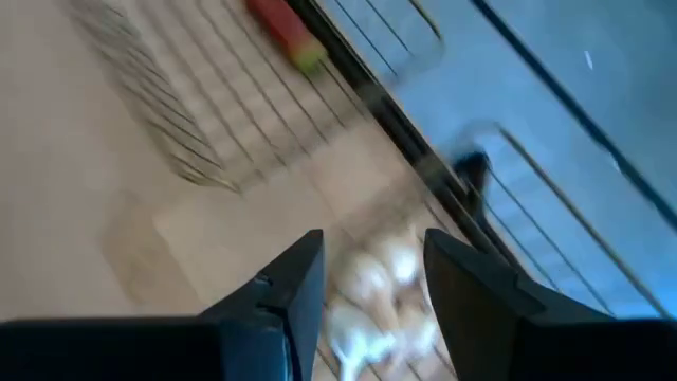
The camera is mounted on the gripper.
Q: Which is nearer in depth, the point at column 491, row 143 or the point at column 276, row 197?
a: the point at column 491, row 143
b: the point at column 276, row 197
A: b
Q: Which is nearer to the camera, would you say: the point at column 37, row 211 or the point at column 567, row 148?
a: the point at column 567, row 148
b: the point at column 37, row 211
A: b
Q: Looking at this photo, what's the depth of the point at column 296, row 170?
a: 13.5in
b: 6.5in
c: 1.5in
d: 3.1in
A: a
Q: Depth estimate for the point at column 413, row 229, please.
a: 7.2in
b: 25.3in
c: 13.4in
d: 47.5in
A: c
Q: Depth of the point at column 439, row 72 from the viewer?
a: 15.7in
b: 5.6in
c: 3.3in
d: 9.4in
A: a
Q: How far are the point at column 439, row 72 and the point at column 37, row 211 from each other?
a: 38.5in
b: 58.7in
c: 16.6in
d: 25.3in
A: c
Q: Estimate the distance that separates the point at column 491, row 143 and the point at column 567, row 148.
a: 2.7in
b: 1.2in
c: 4.1in
d: 1.9in
A: c
